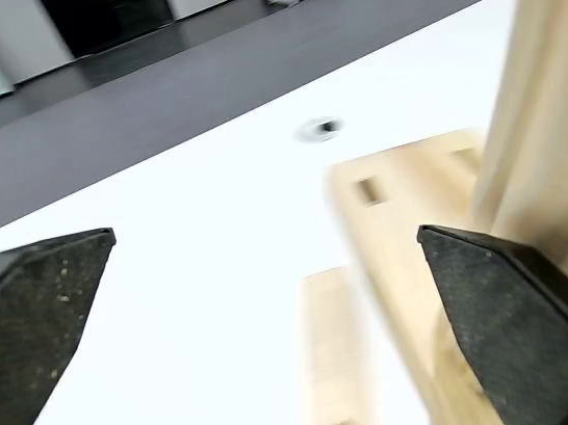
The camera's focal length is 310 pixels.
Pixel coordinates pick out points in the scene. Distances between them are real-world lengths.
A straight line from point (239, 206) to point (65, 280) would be 0.295 m long.
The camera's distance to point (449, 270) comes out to 0.082 m.
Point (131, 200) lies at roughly 0.425 m from the camera.
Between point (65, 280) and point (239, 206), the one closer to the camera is point (65, 280).
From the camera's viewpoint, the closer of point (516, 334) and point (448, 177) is point (516, 334).
